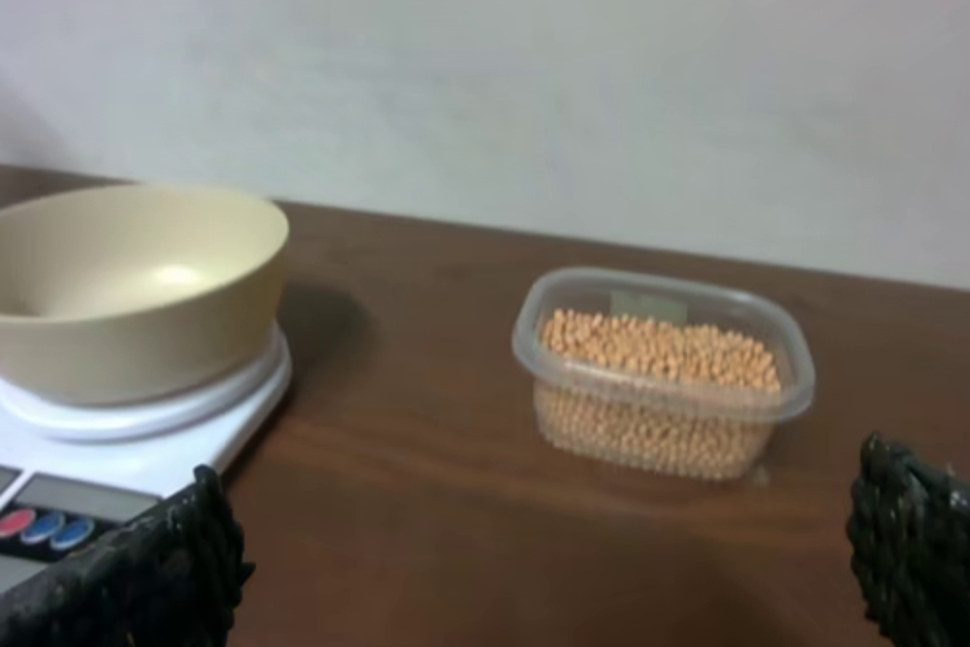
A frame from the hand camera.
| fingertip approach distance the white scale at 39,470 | 157 millimetres |
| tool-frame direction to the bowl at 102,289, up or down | down |
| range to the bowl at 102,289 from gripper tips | 388 millimetres |
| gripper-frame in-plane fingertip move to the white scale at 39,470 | left by 231 millimetres, down by 124 millimetres |
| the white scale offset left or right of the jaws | left by 231 millimetres |
